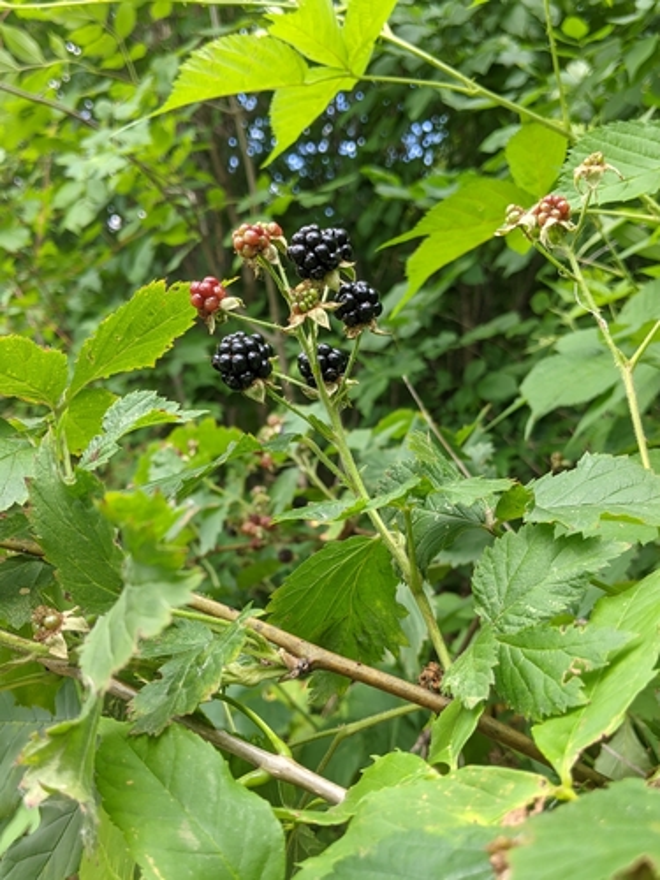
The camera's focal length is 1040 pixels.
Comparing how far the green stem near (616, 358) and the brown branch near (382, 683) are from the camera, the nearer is the brown branch.
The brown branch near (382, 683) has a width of 4 millimetres.
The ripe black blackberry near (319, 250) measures 16 millimetres across.
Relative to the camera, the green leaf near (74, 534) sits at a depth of 252 millimetres.
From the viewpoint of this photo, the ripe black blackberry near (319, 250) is 302 millimetres away.
